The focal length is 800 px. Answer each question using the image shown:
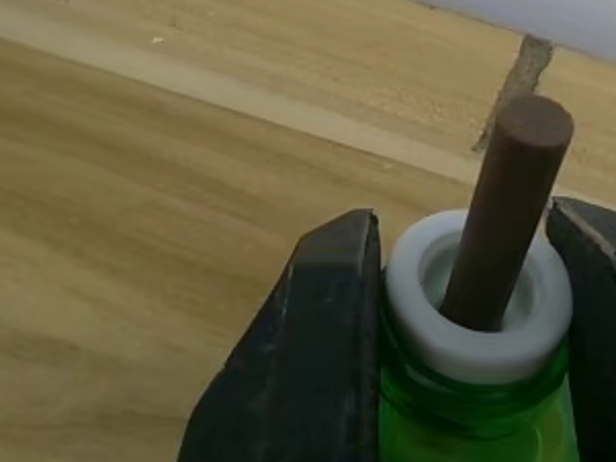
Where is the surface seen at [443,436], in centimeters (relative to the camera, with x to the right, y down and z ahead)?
(1.5, 2.2, 8.8)

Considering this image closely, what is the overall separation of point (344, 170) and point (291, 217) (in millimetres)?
17

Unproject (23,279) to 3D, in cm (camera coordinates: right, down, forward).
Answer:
(-4.8, 0.8, 14.2)

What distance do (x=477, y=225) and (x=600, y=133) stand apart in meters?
0.12

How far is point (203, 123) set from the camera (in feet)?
0.55

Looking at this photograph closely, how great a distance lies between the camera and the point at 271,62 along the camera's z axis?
0.595 ft

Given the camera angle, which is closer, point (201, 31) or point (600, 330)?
point (600, 330)

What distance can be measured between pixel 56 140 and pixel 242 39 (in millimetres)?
49

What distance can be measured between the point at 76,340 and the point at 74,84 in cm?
6.0

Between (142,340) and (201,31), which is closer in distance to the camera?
(142,340)

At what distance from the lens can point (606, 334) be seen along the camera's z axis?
0.07 m

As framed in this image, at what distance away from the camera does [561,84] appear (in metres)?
0.19

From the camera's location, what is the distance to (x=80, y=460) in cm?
12.6

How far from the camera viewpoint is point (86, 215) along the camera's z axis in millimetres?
151

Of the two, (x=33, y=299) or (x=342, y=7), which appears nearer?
(x=33, y=299)

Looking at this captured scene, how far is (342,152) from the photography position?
6.67 inches

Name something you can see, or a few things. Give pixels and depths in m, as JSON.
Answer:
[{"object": "brown wick", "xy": [504, 201], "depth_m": 0.075}]

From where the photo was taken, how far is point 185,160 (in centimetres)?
16.2
